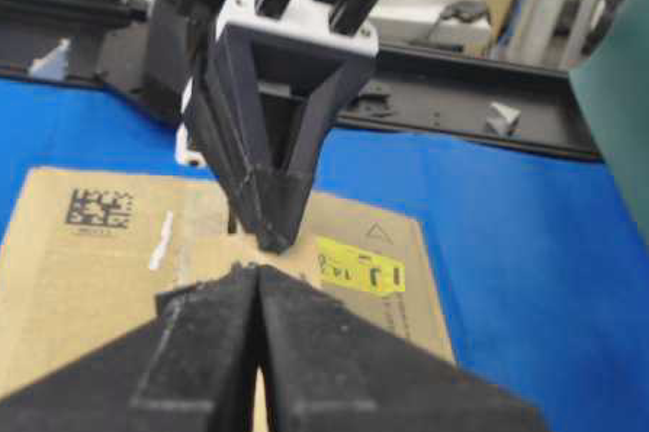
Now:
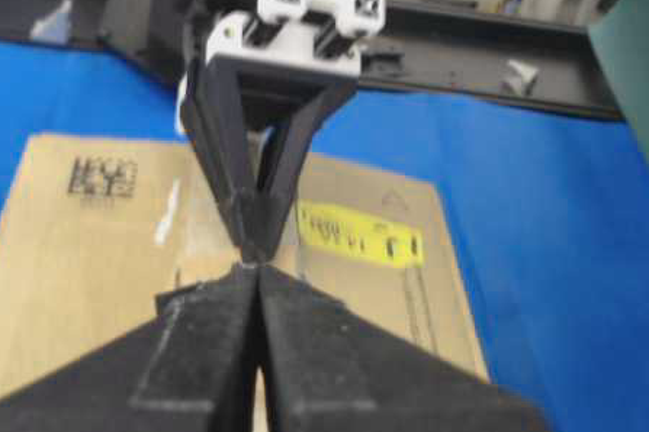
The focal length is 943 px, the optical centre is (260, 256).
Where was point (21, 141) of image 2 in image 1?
[20, 175]
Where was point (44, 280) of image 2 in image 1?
[43, 304]
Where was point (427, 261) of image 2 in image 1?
[409, 291]
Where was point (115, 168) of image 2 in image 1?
[111, 201]
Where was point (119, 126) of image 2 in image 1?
[114, 161]
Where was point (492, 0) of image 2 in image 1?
[477, 45]
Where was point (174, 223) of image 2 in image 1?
[168, 252]
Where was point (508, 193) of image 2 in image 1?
[490, 229]
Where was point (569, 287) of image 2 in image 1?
[548, 320]
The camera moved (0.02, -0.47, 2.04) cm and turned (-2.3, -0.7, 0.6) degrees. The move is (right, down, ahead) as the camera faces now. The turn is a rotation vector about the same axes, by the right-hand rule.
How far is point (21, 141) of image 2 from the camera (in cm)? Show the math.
In image 1: (20, 175)
Lens distortion: small
With the camera's turn undone = (20, 175) rotated by (2.3, 0.7, -0.6) degrees = (30, 139)
Shift in x = 30 − 21 = 9 px, too small to triangulate
Depth ≈ 66.2 cm
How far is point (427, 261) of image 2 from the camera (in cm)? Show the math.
In image 1: (409, 291)
Lens distortion: small
With the camera's turn undone = (409, 291) rotated by (2.3, 0.7, -0.6) degrees = (421, 252)
Shift in y = 252 − 261 = -9 px, too small to triangulate
Depth ≈ 43.2 cm
